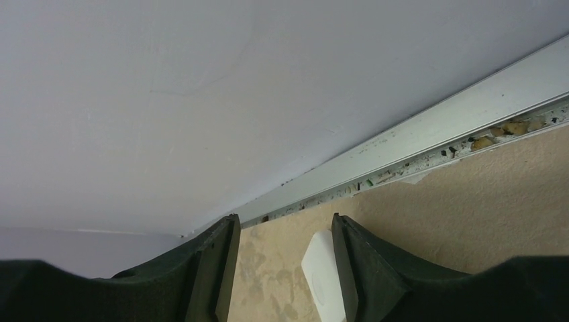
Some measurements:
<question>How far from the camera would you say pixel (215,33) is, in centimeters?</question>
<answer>Approximately 10.5 cm.</answer>
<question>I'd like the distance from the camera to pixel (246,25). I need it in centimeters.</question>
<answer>Approximately 10.2 cm.</answer>
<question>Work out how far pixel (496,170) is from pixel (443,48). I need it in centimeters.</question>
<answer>Approximately 4.7 cm.</answer>
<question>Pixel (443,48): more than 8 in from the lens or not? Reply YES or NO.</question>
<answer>NO.</answer>
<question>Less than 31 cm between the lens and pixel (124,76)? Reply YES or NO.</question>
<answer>YES.</answer>
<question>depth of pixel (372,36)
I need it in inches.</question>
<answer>Approximately 4.0 in.</answer>
